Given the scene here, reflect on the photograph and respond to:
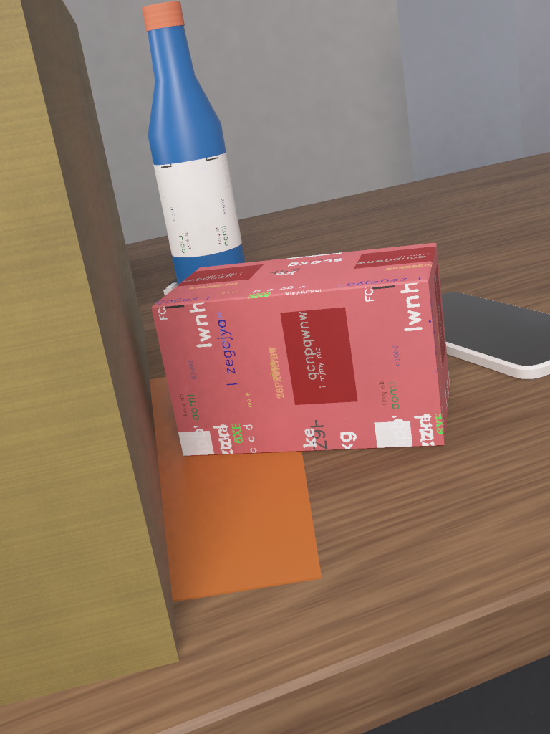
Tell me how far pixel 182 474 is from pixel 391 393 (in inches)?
4.11

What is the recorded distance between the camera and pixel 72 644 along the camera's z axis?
252 mm

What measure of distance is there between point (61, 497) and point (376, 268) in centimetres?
19.5

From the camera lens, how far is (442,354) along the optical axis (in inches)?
15.70

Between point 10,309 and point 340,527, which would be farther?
point 340,527

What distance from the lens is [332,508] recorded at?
1.100 ft

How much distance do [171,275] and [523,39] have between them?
1.16 meters

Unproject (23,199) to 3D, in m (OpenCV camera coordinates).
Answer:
(-0.064, -0.043, 0.210)

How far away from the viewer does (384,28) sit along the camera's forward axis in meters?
3.21

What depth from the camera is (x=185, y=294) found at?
0.39 metres

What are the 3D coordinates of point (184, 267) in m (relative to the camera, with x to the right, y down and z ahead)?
(-0.075, -0.082, 0.678)

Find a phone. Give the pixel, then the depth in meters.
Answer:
(497, 335), 0.473 meters

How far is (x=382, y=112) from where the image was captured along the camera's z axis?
333.8cm

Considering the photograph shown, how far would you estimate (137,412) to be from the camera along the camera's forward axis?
316mm

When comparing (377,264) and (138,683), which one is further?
(377,264)

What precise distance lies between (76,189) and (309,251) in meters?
0.57

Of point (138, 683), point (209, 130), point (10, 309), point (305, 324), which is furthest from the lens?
point (209, 130)

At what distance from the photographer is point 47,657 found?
0.827 ft
